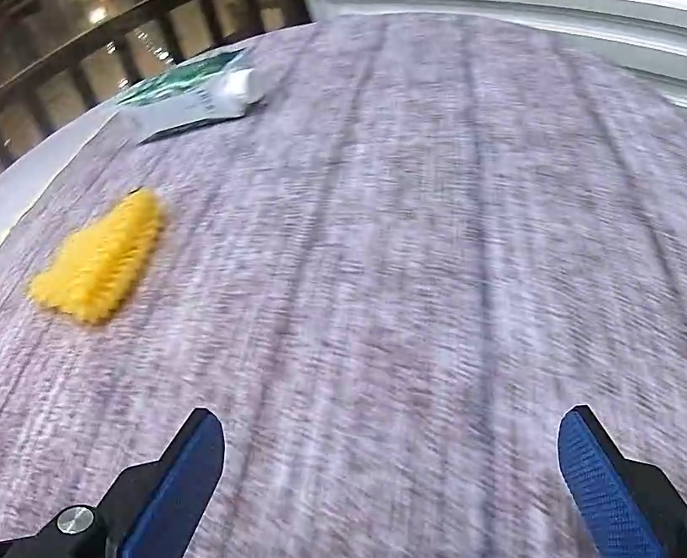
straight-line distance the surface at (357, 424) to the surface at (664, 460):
4.1 inches
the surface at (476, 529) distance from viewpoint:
5.4 inches
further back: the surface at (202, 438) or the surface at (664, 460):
The surface at (664, 460)
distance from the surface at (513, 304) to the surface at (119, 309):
8.1 inches
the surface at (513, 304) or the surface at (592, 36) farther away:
The surface at (592, 36)
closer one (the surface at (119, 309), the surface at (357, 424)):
The surface at (357, 424)
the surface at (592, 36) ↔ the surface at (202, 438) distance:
23.5 inches
